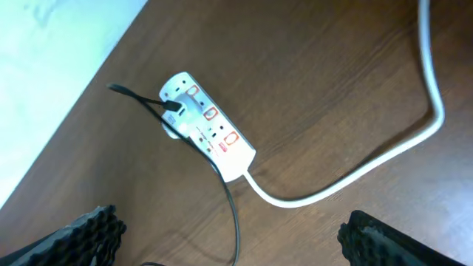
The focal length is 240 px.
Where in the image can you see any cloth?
I can't see the cloth here.
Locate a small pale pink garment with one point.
I can't answer that: there isn't a small pale pink garment in the photo.
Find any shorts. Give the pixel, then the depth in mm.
This photo doesn't show any shorts.
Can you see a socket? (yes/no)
Yes
